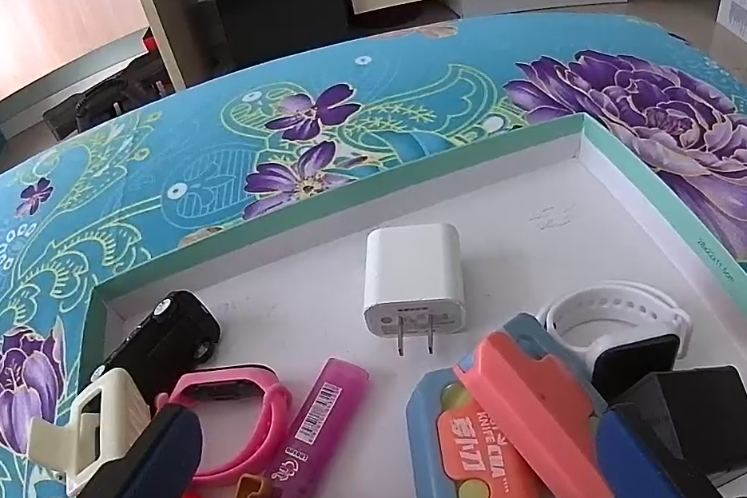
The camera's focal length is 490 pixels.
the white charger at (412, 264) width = 4.1 cm
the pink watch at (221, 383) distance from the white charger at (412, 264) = 9.5 cm
